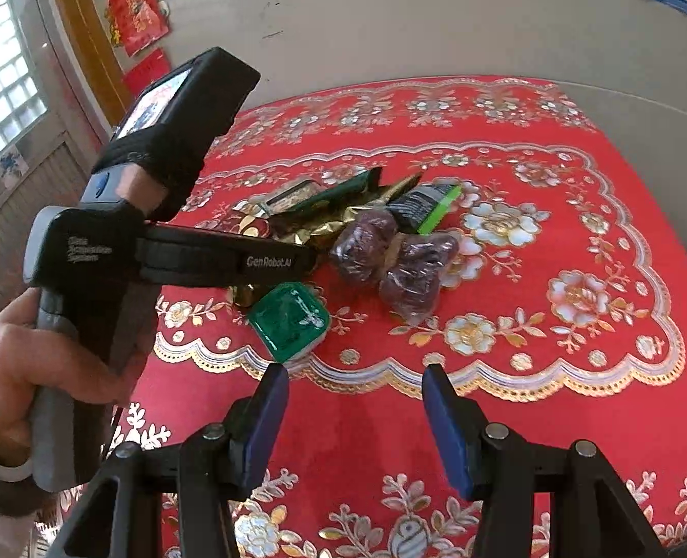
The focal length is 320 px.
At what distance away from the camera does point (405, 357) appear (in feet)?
0.580

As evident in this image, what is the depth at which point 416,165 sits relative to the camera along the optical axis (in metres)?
0.301

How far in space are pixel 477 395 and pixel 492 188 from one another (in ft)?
0.613

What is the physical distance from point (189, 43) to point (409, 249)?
28.73 inches

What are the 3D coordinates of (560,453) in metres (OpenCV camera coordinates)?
(0.062, 0.050, 0.064)

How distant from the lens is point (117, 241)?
0.265 ft

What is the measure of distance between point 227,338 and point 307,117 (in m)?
0.404

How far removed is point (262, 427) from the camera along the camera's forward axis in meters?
0.087

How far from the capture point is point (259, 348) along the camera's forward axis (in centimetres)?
20.7

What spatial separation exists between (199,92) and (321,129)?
0.356m

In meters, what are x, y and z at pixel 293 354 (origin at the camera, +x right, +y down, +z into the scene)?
(-0.029, 0.043, 0.178)

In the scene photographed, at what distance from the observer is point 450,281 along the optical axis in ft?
0.663

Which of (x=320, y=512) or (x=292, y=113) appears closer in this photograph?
(x=320, y=512)

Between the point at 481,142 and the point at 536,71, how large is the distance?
13.70 inches

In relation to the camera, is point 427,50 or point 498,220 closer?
point 498,220

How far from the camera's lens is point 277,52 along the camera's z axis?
0.520 m

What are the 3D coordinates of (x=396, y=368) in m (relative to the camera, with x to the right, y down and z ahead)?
(0.030, 0.051, 0.174)

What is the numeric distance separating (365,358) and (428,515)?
0.098 m

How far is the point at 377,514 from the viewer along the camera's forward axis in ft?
0.406

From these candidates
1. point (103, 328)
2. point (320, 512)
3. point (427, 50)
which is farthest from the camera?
point (427, 50)

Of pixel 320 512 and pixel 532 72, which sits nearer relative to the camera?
pixel 320 512

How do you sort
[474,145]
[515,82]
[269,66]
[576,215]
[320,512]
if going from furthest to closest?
[269,66] → [515,82] → [474,145] → [576,215] → [320,512]

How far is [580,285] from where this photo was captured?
0.556 feet
